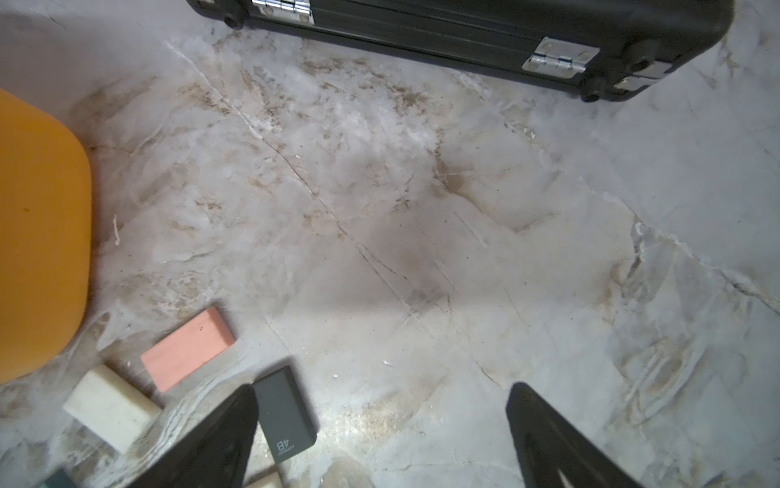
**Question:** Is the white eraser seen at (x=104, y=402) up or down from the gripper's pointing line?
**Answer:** down

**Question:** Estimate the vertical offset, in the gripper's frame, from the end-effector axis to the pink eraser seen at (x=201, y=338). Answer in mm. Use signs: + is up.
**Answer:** -30

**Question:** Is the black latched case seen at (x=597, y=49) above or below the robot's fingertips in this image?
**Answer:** above

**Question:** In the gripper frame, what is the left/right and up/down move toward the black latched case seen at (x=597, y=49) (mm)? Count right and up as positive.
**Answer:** +115, +109

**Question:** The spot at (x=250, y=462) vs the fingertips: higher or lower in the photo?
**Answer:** lower

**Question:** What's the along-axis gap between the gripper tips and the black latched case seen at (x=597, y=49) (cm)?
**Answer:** 11.6

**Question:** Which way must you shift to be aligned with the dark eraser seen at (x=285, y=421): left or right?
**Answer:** left

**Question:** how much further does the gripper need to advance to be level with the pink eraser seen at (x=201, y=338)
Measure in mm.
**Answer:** 57

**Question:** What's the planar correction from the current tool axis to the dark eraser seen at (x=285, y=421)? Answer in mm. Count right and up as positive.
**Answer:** -58, -69

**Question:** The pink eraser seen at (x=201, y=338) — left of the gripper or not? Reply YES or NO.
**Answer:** YES

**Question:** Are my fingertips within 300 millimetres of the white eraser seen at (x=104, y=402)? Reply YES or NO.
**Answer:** YES

